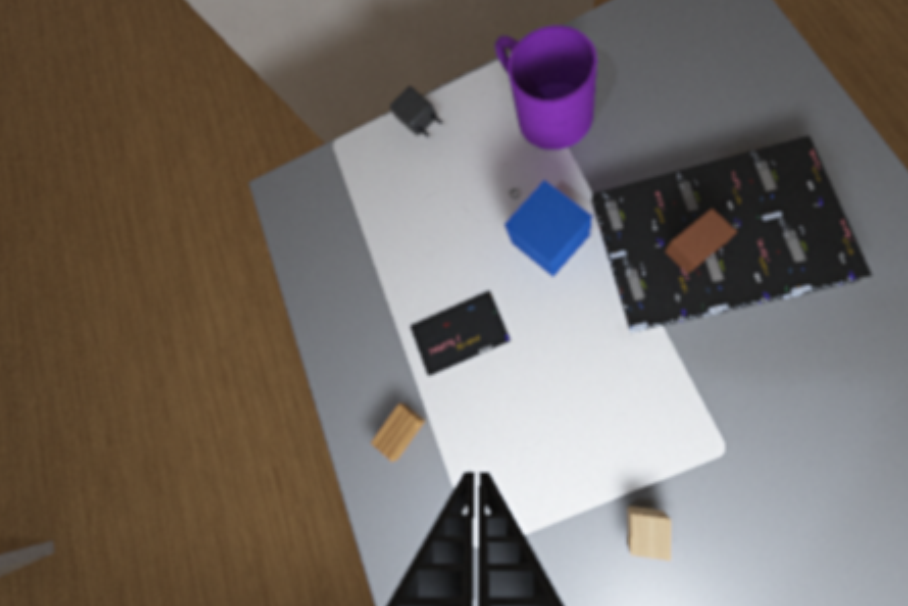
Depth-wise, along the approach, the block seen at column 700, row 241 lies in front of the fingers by 22.5 centimetres.
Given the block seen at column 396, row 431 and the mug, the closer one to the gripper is the block.
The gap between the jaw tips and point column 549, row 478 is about 26.4 centimetres.
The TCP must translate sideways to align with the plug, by 6.4 centimetres to the left.
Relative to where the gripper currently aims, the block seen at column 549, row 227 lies 6.1 centimetres to the right and 9.3 centimetres up.
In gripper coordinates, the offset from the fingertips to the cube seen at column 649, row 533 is 12.9 centimetres to the right, 13.6 centimetres down and 17.7 centimetres forward.
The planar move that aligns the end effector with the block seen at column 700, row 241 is 17.9 centimetres to the right and 8.1 centimetres up.
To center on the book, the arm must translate right.
